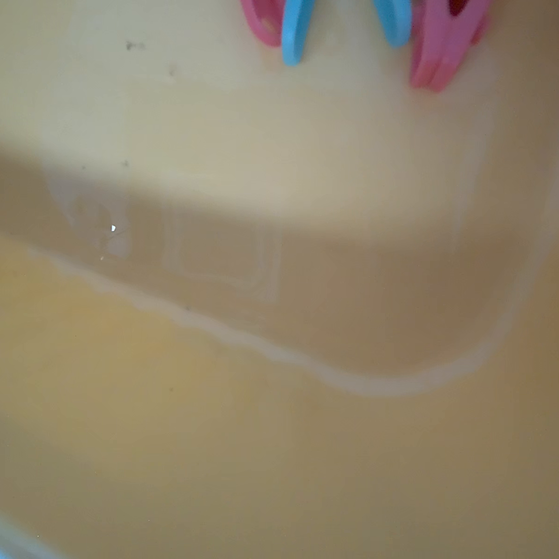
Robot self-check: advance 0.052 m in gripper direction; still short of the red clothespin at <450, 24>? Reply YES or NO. NO
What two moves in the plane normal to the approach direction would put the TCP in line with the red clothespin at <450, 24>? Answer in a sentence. Relative to where the gripper currently aims, the red clothespin at <450, 24> lies 0.039 m to the right and 0.104 m up.
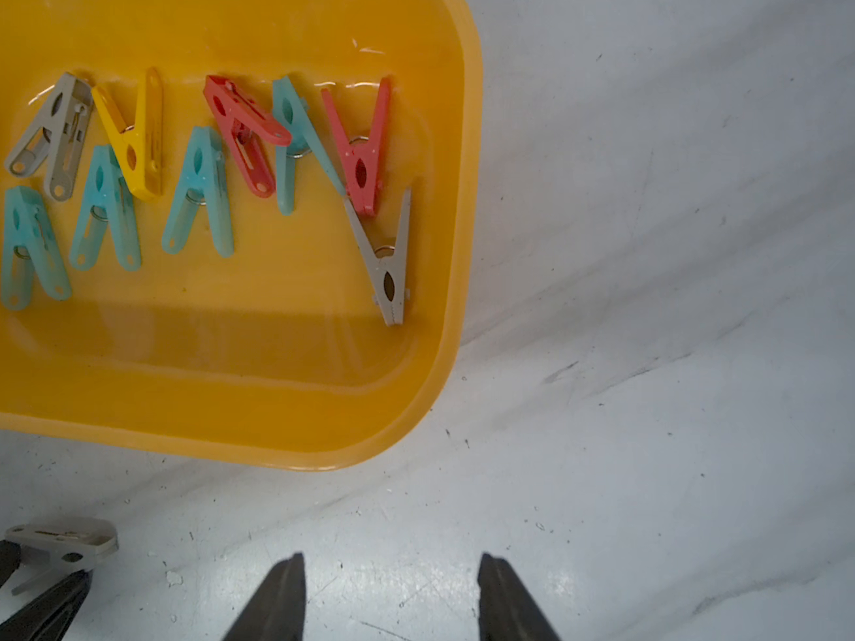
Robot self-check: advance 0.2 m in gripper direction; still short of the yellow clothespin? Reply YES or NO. NO
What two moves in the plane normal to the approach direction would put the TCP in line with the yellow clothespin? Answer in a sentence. Relative to where the gripper currently aims, the yellow clothespin lies 0.117 m to the left and 0.072 m up.
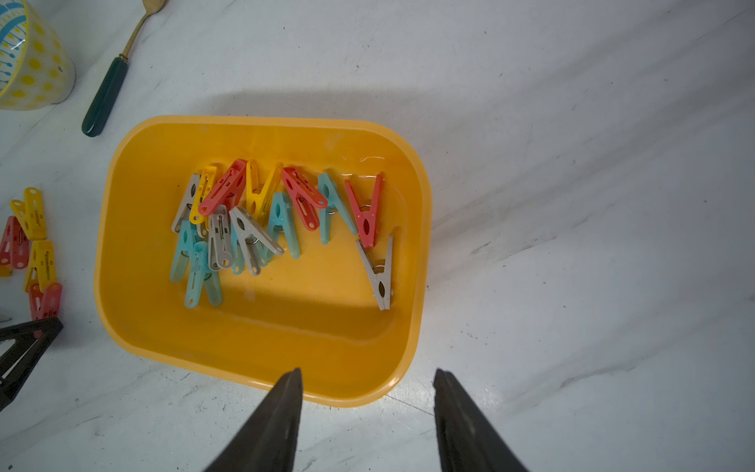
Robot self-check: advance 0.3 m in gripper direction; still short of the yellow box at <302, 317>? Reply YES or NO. NO
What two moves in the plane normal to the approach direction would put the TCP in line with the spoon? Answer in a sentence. Relative to where the gripper currently aims, the spoon lies 0.288 m to the left and 0.077 m up.
